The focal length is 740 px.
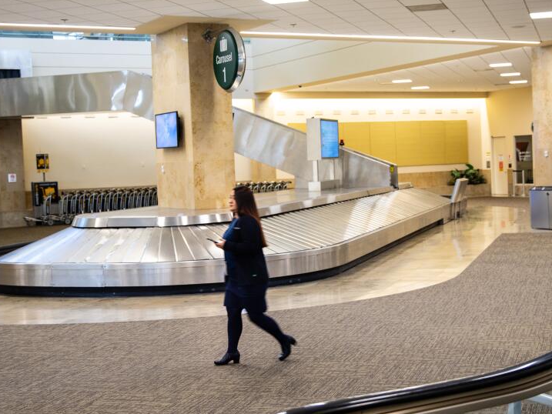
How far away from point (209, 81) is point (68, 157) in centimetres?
1214

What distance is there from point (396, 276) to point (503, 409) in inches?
317

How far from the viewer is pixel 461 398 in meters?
2.17

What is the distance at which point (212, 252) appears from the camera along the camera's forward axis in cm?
986

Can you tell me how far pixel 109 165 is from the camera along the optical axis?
79.9 ft

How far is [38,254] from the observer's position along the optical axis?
10.3 meters

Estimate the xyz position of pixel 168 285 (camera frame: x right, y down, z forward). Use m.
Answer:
(-1.39, 1.03, 9.59)

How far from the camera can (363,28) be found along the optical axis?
14493mm

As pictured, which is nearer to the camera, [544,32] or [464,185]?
[544,32]

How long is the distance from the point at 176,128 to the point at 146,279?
13.4ft

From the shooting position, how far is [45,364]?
6.35 metres

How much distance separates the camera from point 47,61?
78.1 ft

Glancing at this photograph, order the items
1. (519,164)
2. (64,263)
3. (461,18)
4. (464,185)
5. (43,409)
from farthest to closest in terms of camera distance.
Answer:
1. (519,164)
2. (464,185)
3. (461,18)
4. (64,263)
5. (43,409)

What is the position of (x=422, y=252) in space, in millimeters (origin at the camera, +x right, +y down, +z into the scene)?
(2621, 806, 13186)

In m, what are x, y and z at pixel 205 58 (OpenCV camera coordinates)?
(-1.24, -2.63, 13.06)

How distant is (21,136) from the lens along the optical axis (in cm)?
2272

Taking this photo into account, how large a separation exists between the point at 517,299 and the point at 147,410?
4.88 metres

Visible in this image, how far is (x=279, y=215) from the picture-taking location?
12.3m

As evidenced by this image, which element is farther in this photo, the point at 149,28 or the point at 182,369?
the point at 149,28

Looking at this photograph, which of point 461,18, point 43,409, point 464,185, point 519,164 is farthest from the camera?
point 519,164

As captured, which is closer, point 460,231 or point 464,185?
point 460,231

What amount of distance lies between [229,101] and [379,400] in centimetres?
1180

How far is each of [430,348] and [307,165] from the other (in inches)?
502
